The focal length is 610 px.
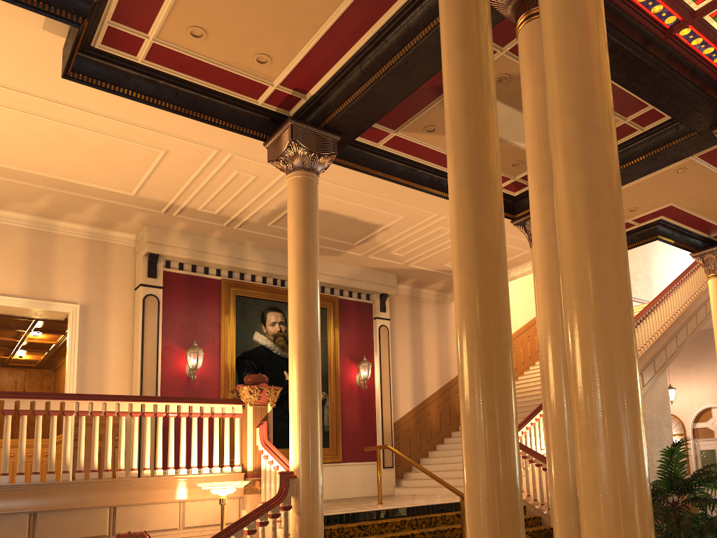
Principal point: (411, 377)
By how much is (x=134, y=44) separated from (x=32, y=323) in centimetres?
620

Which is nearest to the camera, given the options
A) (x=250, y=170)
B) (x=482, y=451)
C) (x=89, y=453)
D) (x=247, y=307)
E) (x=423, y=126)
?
(x=482, y=451)

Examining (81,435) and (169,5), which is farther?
(81,435)

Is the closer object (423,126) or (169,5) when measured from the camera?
(169,5)

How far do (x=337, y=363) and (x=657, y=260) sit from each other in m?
14.8

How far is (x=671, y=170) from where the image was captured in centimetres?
901

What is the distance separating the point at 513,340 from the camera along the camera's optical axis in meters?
16.5

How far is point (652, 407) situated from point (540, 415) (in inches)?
153

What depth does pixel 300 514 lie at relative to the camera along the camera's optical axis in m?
6.26

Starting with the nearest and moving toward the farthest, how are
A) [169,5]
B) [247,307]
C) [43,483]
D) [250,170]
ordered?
[169,5] → [43,483] → [250,170] → [247,307]

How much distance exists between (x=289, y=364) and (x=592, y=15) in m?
4.39

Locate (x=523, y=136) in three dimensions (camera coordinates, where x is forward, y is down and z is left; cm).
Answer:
(784, -311, -146)

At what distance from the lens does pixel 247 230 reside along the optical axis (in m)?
10.6

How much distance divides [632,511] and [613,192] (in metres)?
1.61

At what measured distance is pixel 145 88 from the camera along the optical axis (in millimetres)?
6252

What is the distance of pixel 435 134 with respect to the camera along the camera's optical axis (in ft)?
25.2

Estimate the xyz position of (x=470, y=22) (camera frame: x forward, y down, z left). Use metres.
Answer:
(3.98, -2.32, -0.39)

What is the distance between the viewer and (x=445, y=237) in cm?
1145

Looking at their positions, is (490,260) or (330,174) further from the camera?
(330,174)

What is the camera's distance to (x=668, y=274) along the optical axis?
2250cm

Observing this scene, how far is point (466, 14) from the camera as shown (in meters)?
3.99

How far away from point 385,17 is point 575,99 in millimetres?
3271

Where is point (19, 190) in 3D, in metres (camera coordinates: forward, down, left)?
(8.82, -2.70, 5.65)
